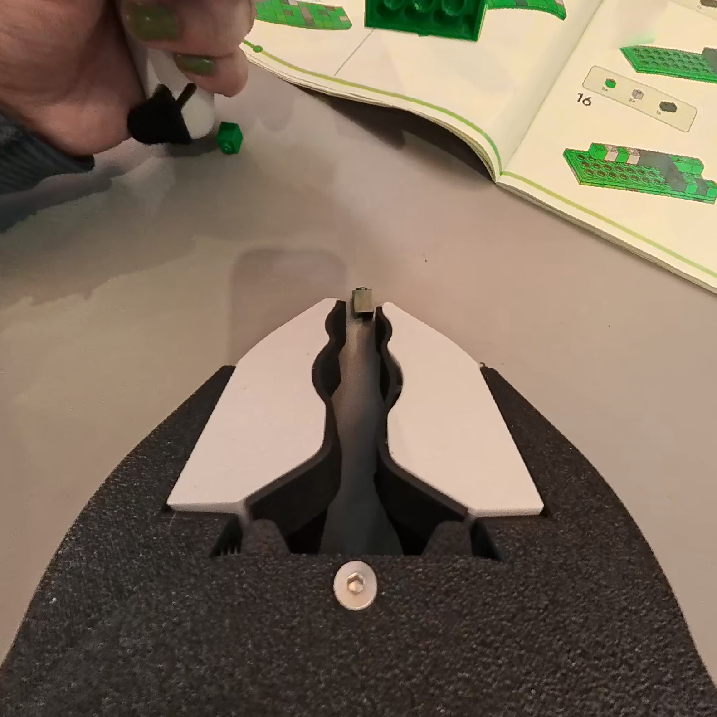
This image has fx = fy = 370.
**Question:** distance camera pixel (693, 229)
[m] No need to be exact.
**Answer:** 0.16 m.

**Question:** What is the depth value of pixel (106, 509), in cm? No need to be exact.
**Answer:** 6 cm.

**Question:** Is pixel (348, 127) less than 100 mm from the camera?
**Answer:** No.

